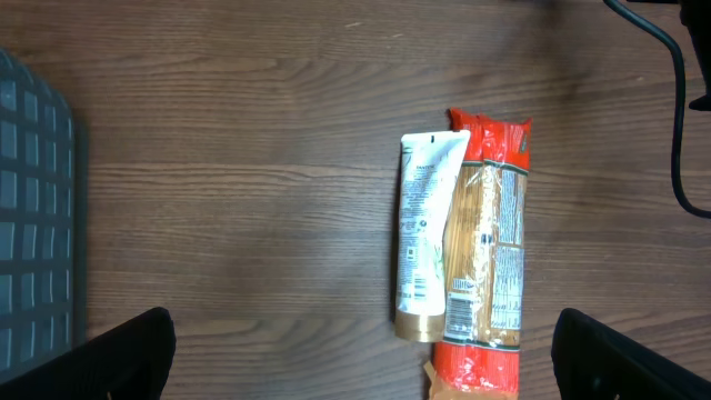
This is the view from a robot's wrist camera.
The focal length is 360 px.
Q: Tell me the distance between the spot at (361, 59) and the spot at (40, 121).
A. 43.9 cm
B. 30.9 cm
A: B
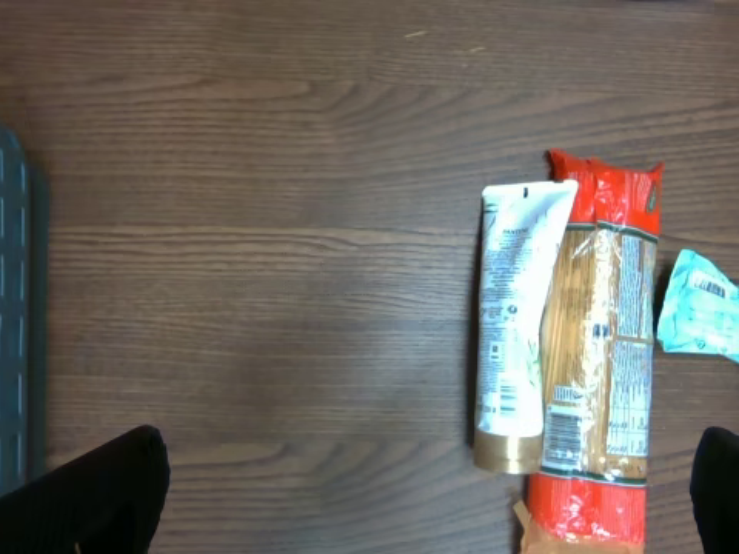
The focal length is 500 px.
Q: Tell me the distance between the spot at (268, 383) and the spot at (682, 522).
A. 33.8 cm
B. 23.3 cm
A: A
